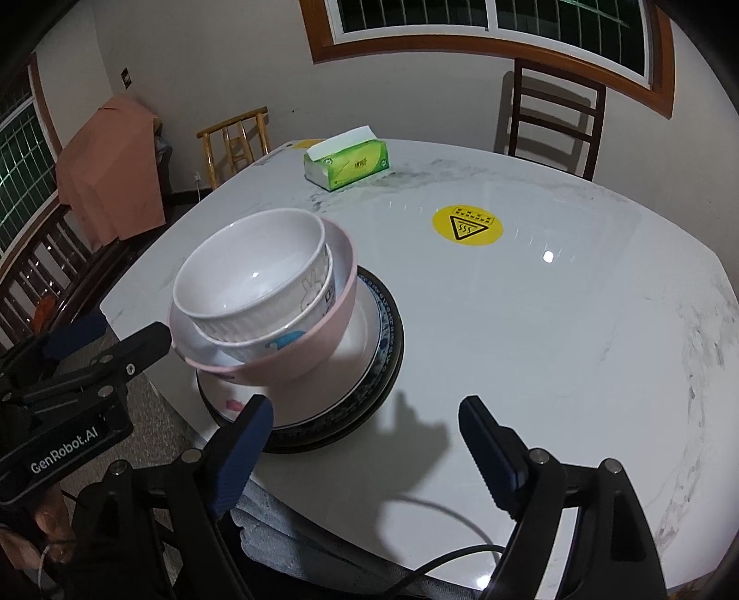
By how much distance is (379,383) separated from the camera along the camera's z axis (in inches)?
8.18

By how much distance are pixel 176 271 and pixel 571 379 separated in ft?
1.843

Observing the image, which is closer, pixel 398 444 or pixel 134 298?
pixel 398 444

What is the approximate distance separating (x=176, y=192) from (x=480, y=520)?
2.936 metres

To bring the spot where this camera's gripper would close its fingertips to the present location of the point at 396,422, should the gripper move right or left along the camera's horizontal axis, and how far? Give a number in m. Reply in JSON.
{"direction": "right", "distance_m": 0.024}

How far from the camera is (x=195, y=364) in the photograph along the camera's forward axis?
0.480 ft

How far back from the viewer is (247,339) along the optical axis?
0.156 meters

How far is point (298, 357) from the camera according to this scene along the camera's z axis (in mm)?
156

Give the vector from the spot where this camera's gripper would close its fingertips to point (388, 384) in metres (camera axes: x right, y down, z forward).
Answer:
(0.017, 0.012, 0.081)

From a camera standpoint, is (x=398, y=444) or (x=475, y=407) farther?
(x=398, y=444)

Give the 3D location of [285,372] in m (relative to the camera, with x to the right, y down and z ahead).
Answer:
(-0.047, 0.031, 0.161)

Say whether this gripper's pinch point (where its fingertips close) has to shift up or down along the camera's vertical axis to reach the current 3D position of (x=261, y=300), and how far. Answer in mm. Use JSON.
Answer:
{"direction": "up", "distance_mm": 46}

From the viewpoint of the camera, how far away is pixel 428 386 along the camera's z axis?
23.0 centimetres

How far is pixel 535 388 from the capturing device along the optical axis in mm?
211

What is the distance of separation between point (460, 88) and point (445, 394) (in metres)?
1.153

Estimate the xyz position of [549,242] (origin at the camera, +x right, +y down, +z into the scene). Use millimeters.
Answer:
(251, -105, 316)

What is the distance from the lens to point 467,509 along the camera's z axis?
16.4 centimetres

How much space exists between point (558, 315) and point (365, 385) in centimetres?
21.5

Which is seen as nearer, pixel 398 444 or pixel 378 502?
pixel 378 502

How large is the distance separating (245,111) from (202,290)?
5.355 feet

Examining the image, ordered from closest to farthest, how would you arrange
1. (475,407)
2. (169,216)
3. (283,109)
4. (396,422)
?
1. (475,407)
2. (396,422)
3. (283,109)
4. (169,216)

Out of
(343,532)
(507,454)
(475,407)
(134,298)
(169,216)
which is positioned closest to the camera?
(507,454)

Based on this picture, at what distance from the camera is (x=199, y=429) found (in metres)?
0.229

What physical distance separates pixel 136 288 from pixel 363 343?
18.28 inches

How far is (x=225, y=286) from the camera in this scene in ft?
0.698

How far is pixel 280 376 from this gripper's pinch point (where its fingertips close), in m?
0.061

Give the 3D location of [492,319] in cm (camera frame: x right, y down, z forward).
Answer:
(12.6, 0.0, 26.0)
